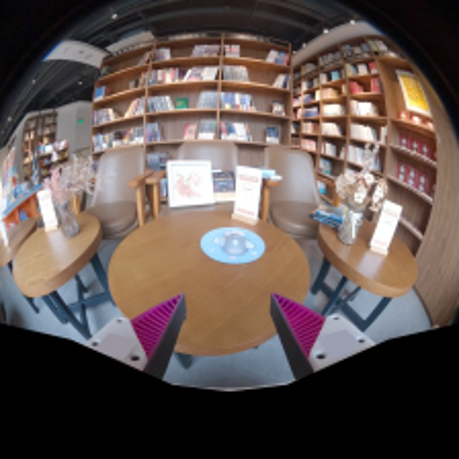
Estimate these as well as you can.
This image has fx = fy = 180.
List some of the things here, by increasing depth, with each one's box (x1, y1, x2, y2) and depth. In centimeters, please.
1. blue round placemat: [201, 227, 264, 264], 56.4 cm
2. glass vase: [338, 209, 363, 246], 57.7 cm
3. white sign stand: [232, 166, 262, 225], 64.8 cm
4. white framed picture: [166, 160, 215, 207], 106.4 cm
5. brown leather chair: [86, 148, 152, 240], 112.9 cm
6. brown leather chair: [264, 145, 320, 238], 125.1 cm
7. book: [174, 98, 189, 109], 173.7 cm
8. book: [273, 100, 285, 117], 175.3 cm
9. book: [199, 119, 217, 139], 179.0 cm
10. book: [182, 123, 197, 139], 195.1 cm
11. book: [266, 127, 279, 143], 196.6 cm

